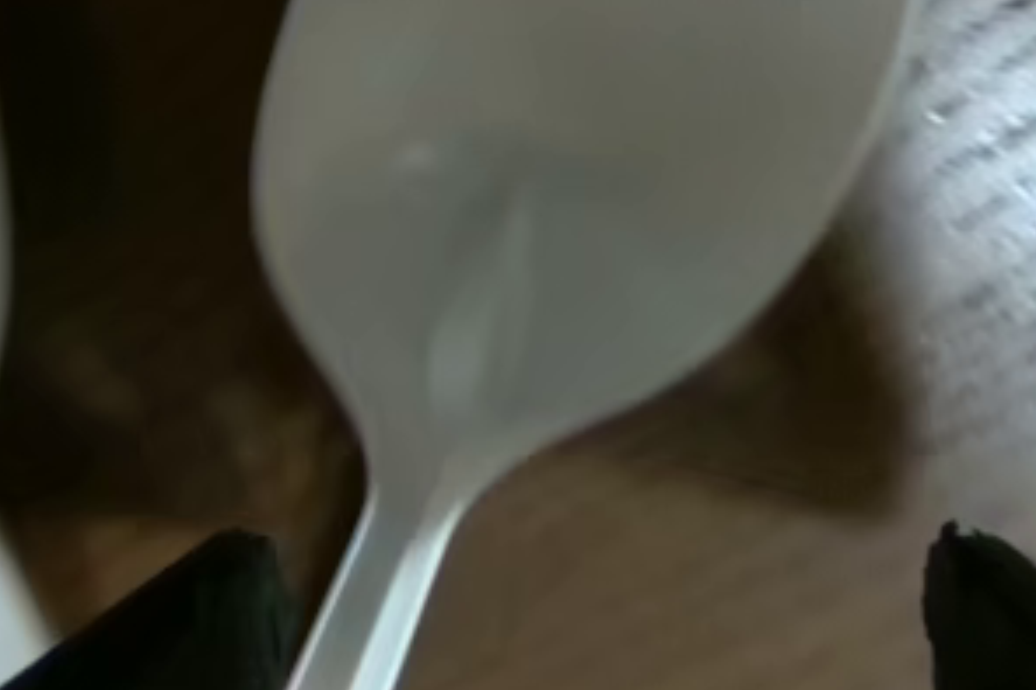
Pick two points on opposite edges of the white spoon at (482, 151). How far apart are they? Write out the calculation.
True span ≈ 3.6 cm
Edges: (294, 1), (720, 342)
Span in pixels = √((720 − 294)² + (342 − 1)²) = 546 px
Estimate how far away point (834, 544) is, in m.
0.10
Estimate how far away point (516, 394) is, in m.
0.08
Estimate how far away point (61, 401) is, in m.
0.09
